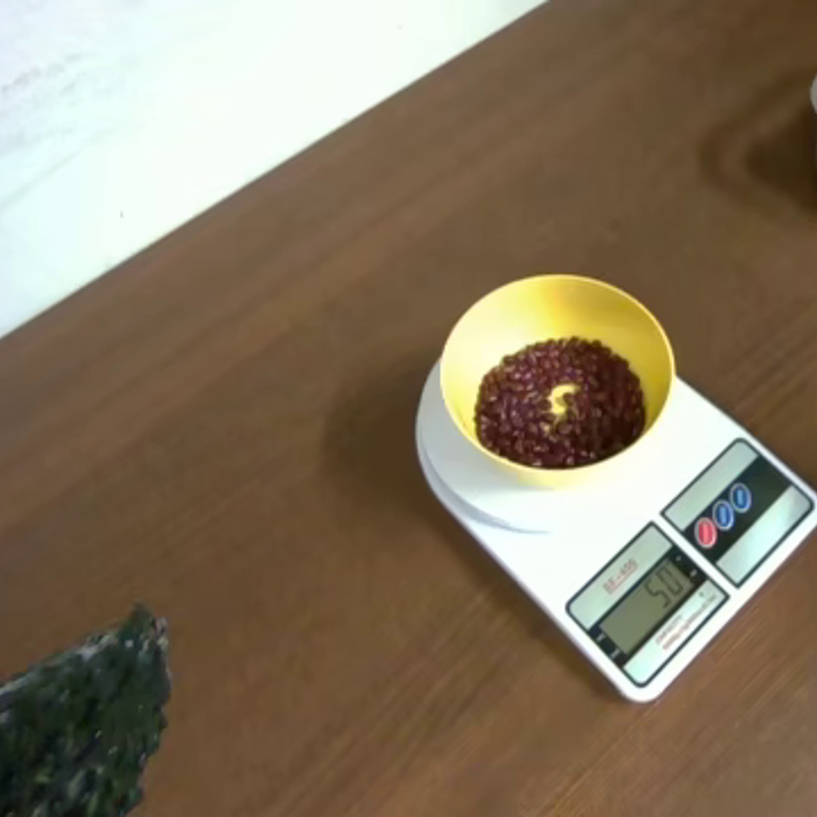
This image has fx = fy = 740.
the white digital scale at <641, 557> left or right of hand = right
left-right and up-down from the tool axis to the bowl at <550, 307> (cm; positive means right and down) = 1.7, 6.0
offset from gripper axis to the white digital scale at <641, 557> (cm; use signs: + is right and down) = 6.4, 16.9
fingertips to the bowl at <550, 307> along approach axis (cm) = 33.1
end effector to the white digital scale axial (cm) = 24.5
